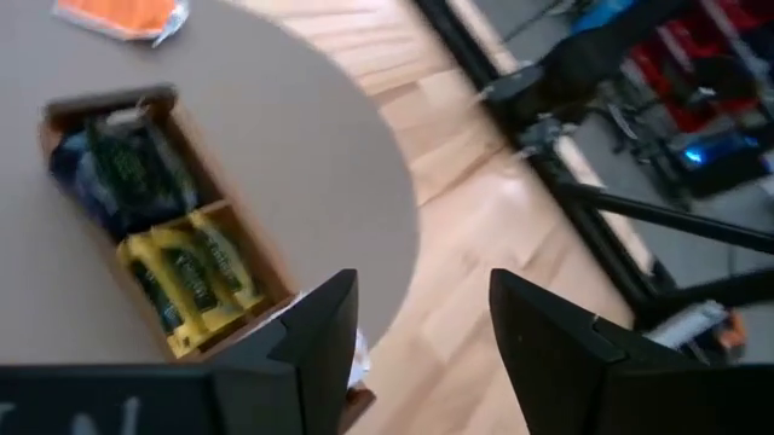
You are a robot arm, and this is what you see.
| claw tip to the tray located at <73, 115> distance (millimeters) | 226 |
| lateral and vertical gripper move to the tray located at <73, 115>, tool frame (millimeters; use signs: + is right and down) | [-186, -37] |
